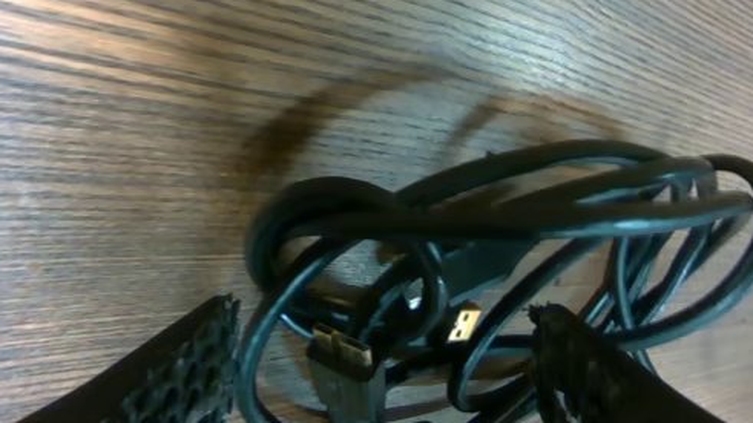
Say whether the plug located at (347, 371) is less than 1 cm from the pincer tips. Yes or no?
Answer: No.
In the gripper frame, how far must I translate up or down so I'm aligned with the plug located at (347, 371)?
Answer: 2.3 cm down.
